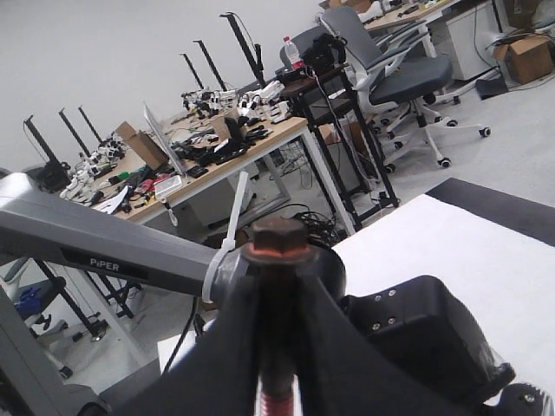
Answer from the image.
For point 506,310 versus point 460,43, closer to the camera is point 506,310.
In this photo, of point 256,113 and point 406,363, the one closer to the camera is point 406,363.
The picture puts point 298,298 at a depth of 0.10 m.
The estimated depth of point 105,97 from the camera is 4.40 m.
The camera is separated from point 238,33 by 2.15 m.
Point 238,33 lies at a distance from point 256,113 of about 0.41 m.
